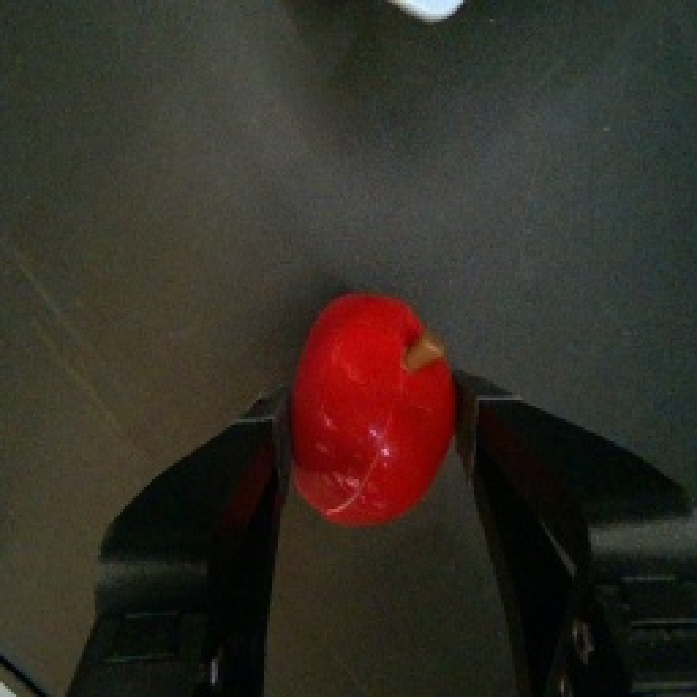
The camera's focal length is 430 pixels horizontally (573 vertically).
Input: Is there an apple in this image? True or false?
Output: true
